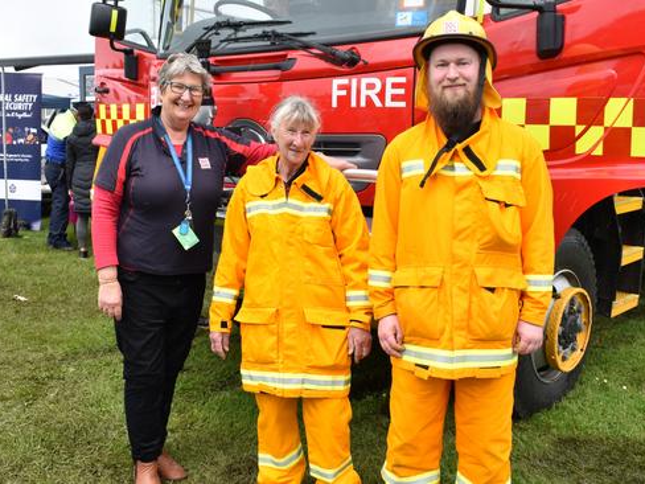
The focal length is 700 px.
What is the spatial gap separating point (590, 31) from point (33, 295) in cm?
469

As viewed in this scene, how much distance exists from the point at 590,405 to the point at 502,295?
1837 millimetres

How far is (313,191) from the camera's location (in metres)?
2.30

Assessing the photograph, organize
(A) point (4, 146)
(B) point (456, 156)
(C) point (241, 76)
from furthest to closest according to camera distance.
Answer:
(A) point (4, 146), (C) point (241, 76), (B) point (456, 156)

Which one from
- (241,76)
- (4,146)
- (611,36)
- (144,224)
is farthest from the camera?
(4,146)

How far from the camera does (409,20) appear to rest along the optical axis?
3.15 metres

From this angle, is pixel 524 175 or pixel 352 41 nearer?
pixel 524 175

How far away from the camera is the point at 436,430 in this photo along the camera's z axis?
2.21 meters

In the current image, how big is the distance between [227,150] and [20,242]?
660cm

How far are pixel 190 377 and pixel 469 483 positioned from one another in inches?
79.8

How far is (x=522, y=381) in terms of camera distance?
3179 millimetres

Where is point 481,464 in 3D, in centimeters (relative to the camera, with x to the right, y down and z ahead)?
(48, 68, 214)

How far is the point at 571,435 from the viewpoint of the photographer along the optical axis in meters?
3.19

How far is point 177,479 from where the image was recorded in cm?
276

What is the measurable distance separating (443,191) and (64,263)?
234 inches

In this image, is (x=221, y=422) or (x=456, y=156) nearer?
(x=456, y=156)

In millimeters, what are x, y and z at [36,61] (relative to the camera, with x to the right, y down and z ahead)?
(-3802, -2398, 9119)

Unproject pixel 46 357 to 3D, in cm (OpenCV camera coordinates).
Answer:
(-167, 70, 417)

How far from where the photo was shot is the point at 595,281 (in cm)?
347

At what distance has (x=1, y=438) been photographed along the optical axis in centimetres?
308

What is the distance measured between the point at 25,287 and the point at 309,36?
3.91 m

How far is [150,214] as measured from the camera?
97.7 inches

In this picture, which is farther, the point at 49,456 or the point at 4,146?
the point at 4,146
